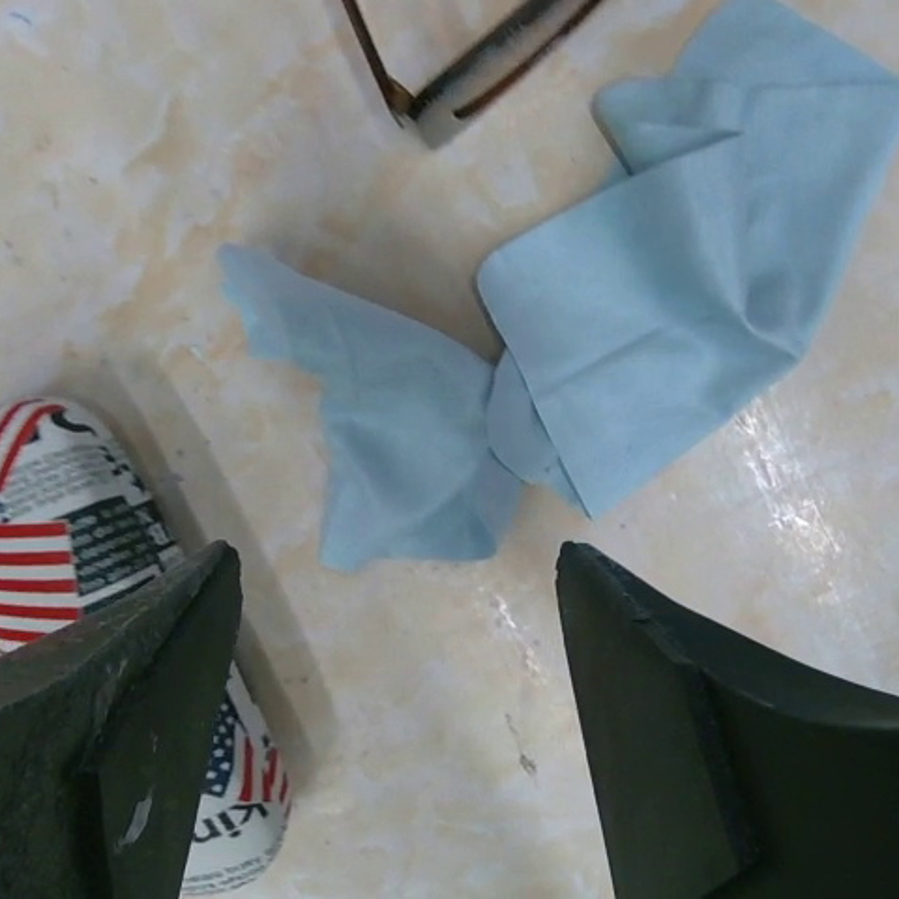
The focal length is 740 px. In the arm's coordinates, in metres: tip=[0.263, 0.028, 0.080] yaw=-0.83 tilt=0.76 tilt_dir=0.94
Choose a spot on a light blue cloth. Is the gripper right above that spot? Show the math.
Light blue cloth: at (652, 308)
Spot straight below the gripper: (444, 498)
Offset right in the image ≈ 0.055 m
Offset up in the image ≈ 0.053 m
Image right, in the arm's axes = (cos(yaw), sin(yaw)) = (cos(-0.83), sin(-0.83)) = (0.675, -0.738)
Image up, in the arm's axes = (-sin(yaw), cos(yaw)) = (0.738, 0.675)
Move = offset right × image right + offset up × image up = 0.055 × (0.675, -0.738) + 0.053 × (0.738, 0.675) = (0.076, -0.005) m
Target = tip + move = (0.263, 0.028) + (0.076, -0.005) = (0.339, 0.023) m
Length of the move = √(0.076² + (-0.005)²) = 0.076 m
Lined up (within 0.02 m)? 0.076 ≥ 0.02, so no
